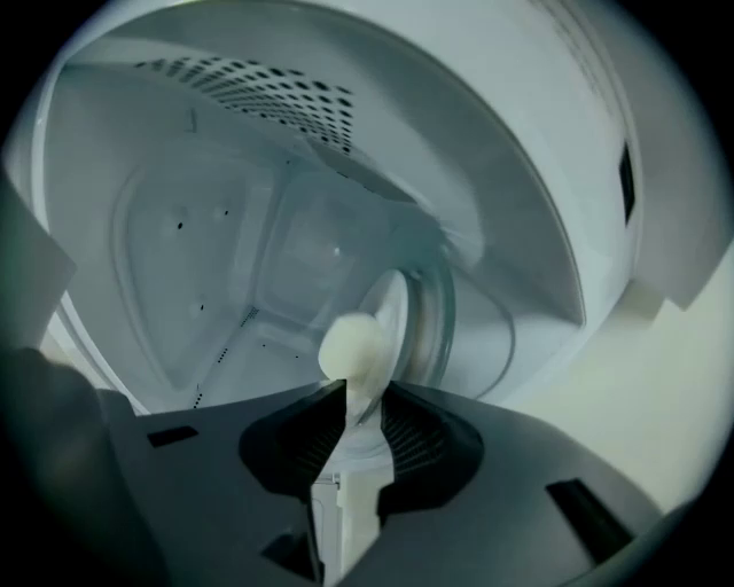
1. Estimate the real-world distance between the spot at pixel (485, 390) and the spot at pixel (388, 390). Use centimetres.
5.3 centimetres
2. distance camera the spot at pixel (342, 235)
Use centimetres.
25.9 centimetres
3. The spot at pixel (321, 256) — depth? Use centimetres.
27.6 centimetres
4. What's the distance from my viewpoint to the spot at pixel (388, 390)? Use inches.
3.5 inches
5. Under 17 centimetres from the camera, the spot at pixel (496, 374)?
yes
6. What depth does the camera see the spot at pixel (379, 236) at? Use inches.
9.9 inches
